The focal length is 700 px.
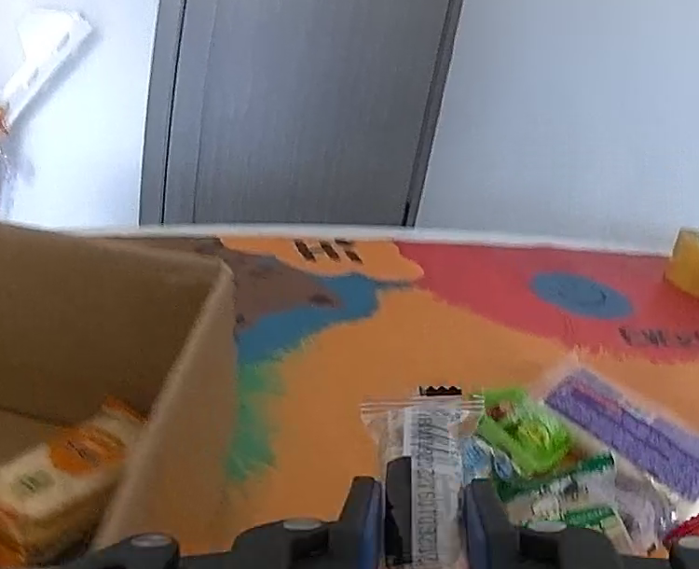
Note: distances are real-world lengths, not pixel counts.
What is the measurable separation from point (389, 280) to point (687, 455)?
0.273 metres

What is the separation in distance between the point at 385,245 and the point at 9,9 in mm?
1486

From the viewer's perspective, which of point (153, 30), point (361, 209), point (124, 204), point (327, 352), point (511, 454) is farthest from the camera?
point (361, 209)

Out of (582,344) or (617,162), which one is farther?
(617,162)

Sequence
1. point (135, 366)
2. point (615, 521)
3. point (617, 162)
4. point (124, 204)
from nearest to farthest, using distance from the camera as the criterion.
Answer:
point (615, 521), point (135, 366), point (617, 162), point (124, 204)

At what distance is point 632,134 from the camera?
1257mm

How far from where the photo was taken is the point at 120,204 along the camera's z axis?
74.03 inches

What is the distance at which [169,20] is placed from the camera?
1.707m

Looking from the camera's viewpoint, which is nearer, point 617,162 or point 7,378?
point 7,378

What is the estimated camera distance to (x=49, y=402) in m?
0.296

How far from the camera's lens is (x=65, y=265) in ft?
0.890

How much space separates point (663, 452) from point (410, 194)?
1.896 meters

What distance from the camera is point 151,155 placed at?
1847 millimetres

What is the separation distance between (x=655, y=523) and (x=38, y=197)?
1846 mm

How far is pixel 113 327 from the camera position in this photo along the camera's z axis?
279 millimetres

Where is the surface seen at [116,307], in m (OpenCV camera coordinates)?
(-0.096, 0.008, 0.276)

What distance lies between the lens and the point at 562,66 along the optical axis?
1.471m

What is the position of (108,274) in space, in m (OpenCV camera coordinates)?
(-0.098, -0.005, 0.272)

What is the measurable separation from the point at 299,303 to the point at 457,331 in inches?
4.29

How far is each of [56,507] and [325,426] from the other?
0.159m

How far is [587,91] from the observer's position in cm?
138.7

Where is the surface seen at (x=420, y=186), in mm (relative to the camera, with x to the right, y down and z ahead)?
(221, -310, 2164)

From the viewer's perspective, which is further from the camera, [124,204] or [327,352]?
[124,204]
